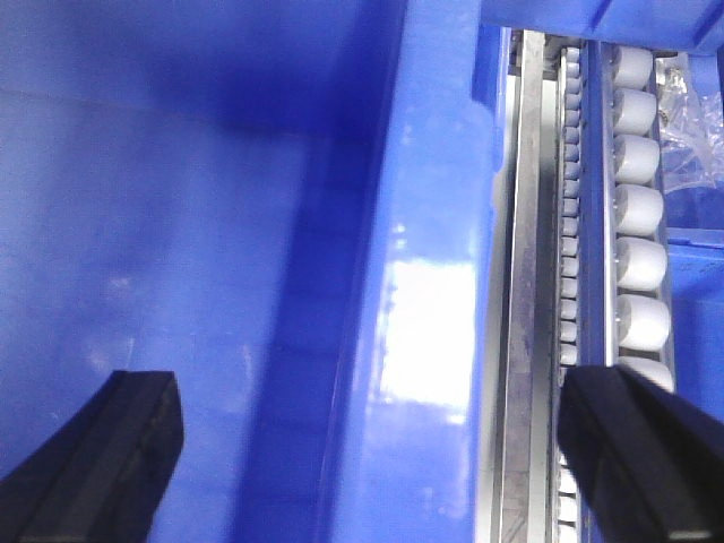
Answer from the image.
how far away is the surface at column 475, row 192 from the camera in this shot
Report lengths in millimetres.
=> ~128 millimetres
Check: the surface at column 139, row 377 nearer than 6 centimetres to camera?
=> No
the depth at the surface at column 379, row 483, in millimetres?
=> ~105 millimetres
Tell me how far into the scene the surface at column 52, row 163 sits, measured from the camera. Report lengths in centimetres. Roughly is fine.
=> ~30 centimetres
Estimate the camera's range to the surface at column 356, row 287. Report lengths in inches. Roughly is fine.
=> ~5 inches
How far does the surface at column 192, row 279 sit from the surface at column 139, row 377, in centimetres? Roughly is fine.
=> ~18 centimetres
